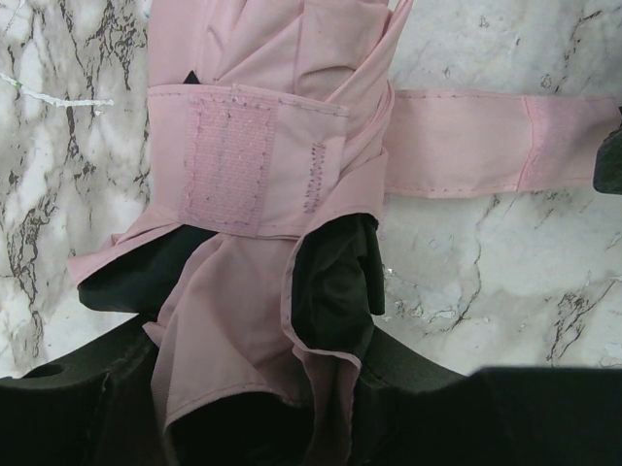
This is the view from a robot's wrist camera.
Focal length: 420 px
[INFO] the umbrella fingertip range: 7.6 cm
[INFO] end effector lateral offset to the pink strap @ (474, 143): 7.0 cm to the right
[INFO] the pink strap @ (474, 143) camera range: 13.0 cm
